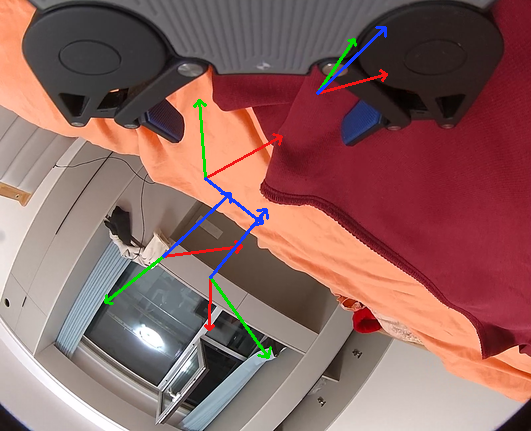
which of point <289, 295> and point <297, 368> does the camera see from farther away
point <289, 295>
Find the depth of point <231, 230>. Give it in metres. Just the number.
2.20
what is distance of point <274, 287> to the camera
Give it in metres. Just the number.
2.18
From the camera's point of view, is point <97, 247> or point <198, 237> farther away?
point <198, 237>
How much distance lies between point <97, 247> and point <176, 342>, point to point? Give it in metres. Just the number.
1.31
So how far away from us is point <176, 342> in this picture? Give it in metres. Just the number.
2.16
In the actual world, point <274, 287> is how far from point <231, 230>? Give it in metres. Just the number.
0.67
